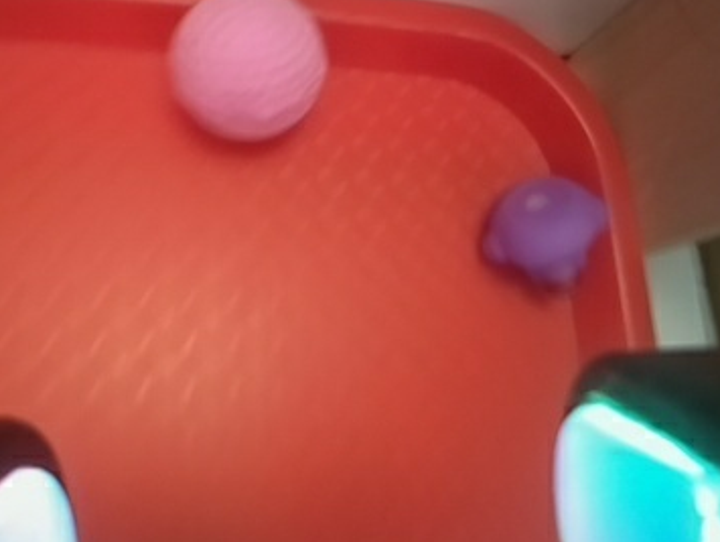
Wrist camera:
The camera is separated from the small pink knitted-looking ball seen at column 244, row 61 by 16.1 centimeters.
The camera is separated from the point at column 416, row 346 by 19.3 centimeters.
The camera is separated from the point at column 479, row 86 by 21.6 centimeters.
